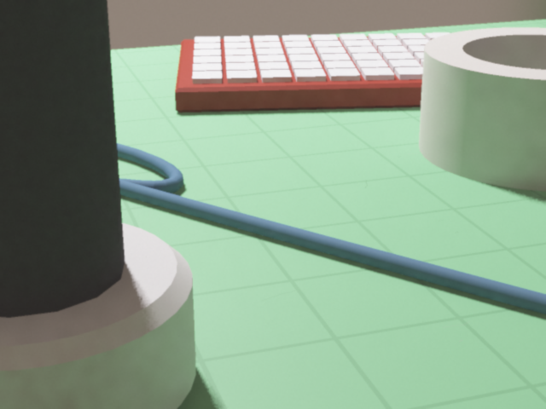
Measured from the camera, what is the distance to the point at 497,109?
0.398 metres

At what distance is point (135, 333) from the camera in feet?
0.740

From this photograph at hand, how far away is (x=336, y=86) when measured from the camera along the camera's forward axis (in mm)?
516

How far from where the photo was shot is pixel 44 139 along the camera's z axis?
214mm

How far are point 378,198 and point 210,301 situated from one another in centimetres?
11.2

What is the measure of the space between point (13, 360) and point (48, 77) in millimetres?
64

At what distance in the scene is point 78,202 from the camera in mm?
225

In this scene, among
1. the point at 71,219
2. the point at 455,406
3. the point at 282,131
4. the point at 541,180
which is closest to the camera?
the point at 71,219

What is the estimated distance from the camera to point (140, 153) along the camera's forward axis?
1.422 ft

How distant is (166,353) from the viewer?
236 mm

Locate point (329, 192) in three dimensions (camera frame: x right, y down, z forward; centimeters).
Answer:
(2.4, -0.5, 40.2)

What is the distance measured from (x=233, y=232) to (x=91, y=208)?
13.8cm

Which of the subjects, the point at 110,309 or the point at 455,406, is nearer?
the point at 110,309

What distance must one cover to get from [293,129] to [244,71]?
64 mm

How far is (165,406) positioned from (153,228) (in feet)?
0.442

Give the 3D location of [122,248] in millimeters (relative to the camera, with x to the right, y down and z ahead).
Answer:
(-40, 12, 251)

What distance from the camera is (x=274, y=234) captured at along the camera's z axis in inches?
13.90

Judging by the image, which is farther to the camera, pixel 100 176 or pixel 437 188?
pixel 437 188

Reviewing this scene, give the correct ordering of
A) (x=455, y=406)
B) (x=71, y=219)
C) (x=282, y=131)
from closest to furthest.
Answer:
(x=71, y=219), (x=455, y=406), (x=282, y=131)

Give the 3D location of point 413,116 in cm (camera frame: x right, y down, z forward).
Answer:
(7.5, -4.7, 50.8)

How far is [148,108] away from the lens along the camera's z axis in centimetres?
52.5
